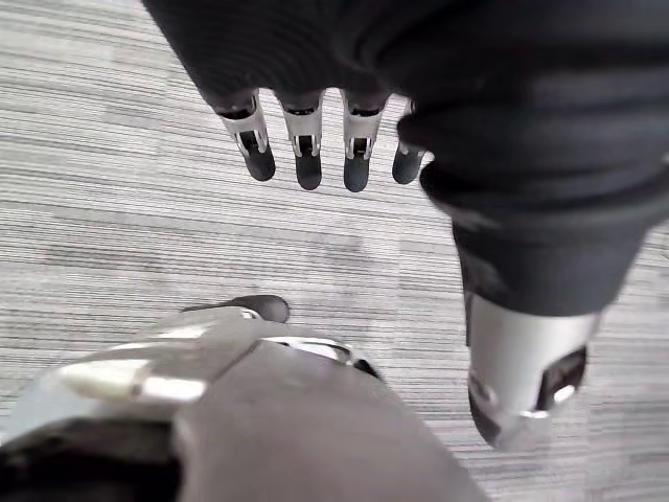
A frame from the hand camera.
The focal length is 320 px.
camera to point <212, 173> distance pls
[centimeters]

It's roughly 57.1 centimeters from the lens.

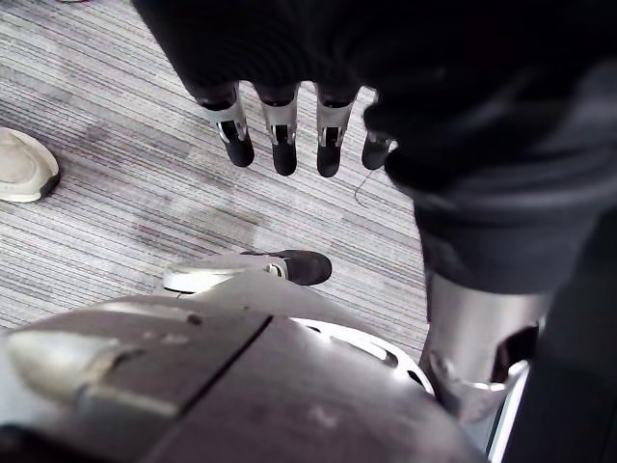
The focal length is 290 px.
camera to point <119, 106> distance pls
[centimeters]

It's roughly 50.9 centimeters from the lens.

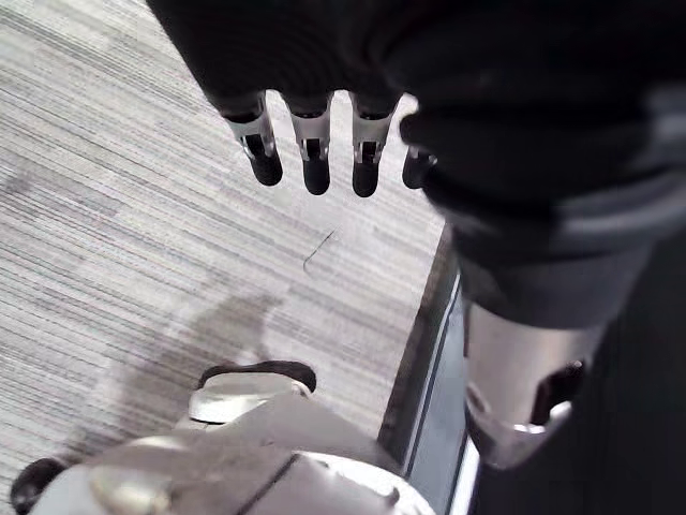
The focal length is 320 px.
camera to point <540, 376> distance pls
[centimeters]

It's roughly 8.4 centimeters from the lens.

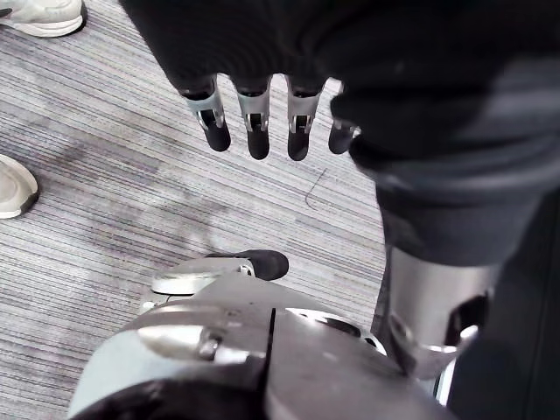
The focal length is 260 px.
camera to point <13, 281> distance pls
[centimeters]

It's roughly 46.4 centimeters from the lens.

